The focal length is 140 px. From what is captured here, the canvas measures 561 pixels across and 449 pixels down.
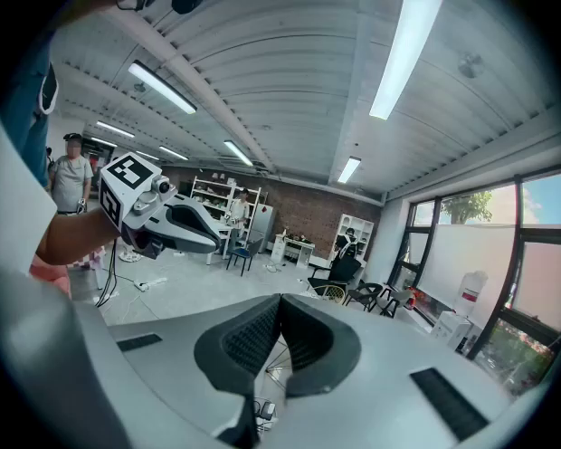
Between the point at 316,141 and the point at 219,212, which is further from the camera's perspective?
the point at 219,212

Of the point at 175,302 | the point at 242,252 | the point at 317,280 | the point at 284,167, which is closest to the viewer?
the point at 175,302

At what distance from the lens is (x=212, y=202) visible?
208.96 inches

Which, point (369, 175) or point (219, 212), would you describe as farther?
point (219, 212)

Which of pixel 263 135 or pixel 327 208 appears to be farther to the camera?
pixel 327 208

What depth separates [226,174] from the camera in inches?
218.93

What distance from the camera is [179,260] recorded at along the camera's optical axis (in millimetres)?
2506

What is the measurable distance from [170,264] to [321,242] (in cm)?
447.0

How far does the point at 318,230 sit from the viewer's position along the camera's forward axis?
4.814 meters

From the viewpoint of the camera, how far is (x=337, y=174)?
3941 millimetres

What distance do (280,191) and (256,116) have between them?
3.011 metres

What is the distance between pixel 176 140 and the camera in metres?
3.867

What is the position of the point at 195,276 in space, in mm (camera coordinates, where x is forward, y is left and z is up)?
(2205, 1564, -959)

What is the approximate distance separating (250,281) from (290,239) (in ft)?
6.945

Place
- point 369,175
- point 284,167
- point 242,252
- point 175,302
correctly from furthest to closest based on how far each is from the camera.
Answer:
point 284,167, point 369,175, point 242,252, point 175,302

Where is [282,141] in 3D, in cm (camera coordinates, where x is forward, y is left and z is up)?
(300.8, -5.4, 199.5)

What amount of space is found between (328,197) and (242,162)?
3.345m

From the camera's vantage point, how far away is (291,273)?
11.929 ft

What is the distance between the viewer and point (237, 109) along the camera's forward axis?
6.911ft

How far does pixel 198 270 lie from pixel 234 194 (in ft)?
11.551

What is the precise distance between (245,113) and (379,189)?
14.570 ft

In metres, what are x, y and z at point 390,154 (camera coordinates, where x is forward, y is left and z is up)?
(2.079, -2.143, 1.376)

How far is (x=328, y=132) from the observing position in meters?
2.228
